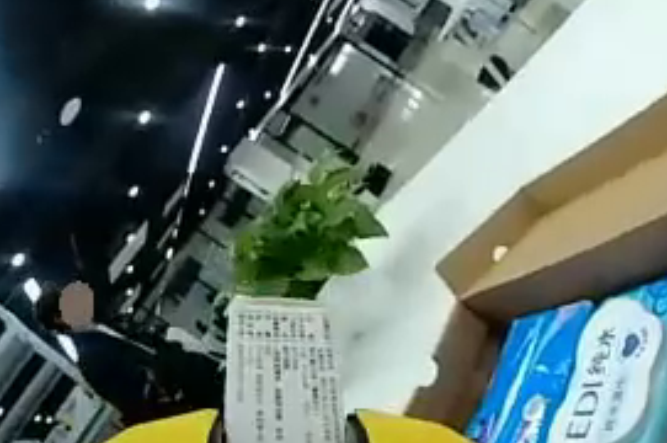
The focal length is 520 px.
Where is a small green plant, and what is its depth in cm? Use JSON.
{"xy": [311, 235], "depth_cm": 90.0}
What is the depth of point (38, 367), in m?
3.306
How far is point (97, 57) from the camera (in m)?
3.418
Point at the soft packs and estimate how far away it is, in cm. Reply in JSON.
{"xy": [601, 382], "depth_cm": 24.3}
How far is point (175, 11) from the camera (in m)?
3.916
